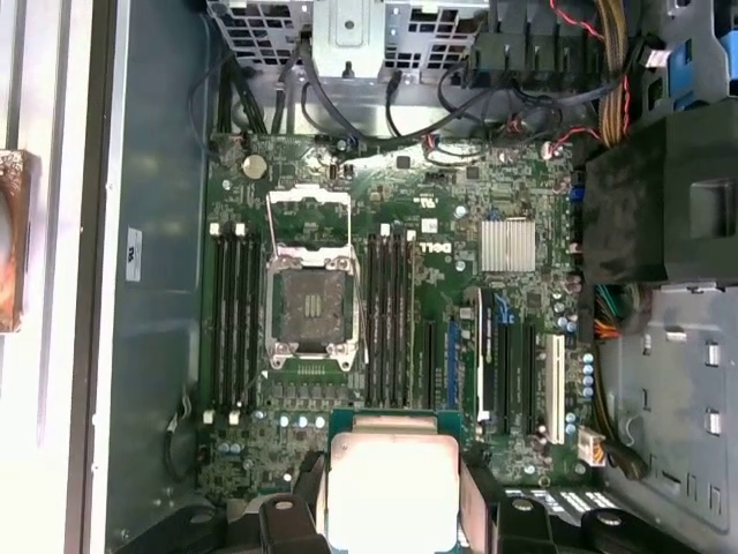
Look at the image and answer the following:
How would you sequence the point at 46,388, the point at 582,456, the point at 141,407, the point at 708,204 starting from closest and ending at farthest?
the point at 708,204, the point at 141,407, the point at 582,456, the point at 46,388

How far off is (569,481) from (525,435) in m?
0.05

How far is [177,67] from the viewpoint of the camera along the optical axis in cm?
31.9

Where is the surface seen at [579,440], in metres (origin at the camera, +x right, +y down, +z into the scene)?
(0.171, 0.127, 0.367)

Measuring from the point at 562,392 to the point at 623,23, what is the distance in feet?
0.86

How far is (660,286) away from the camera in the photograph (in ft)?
0.99

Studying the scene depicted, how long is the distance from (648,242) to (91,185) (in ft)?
1.04

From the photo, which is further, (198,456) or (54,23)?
(54,23)

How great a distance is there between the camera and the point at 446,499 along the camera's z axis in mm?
149

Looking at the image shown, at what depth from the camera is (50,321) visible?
0.39 meters

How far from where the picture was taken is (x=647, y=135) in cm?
28.4

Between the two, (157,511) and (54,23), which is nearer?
(157,511)

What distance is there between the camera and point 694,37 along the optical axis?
27.9 centimetres

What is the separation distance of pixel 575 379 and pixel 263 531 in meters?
0.34

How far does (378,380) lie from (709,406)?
218 millimetres

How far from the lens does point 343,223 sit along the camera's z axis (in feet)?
1.24

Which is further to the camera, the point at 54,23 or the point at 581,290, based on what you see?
the point at 54,23

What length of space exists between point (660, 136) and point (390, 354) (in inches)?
9.33

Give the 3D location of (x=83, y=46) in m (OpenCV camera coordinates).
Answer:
(-0.253, -0.211, 0.402)

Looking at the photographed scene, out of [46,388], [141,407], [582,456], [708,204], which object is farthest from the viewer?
[46,388]

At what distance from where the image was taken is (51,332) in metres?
0.39

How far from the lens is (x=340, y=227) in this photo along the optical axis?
1.243 ft

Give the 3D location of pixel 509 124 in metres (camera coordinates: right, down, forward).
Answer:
(0.116, -0.130, 0.371)
